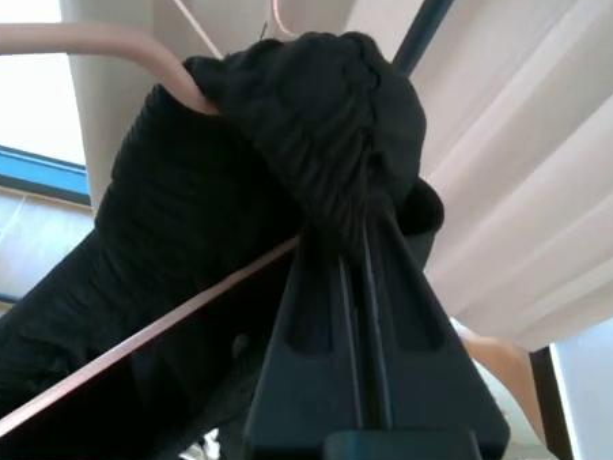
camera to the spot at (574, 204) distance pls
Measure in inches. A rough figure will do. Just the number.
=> 36
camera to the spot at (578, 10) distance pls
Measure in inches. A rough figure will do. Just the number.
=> 22
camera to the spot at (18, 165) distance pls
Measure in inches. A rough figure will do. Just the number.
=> 50
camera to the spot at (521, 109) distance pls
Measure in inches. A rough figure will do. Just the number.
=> 28
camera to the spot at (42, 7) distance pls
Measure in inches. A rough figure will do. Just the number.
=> 38
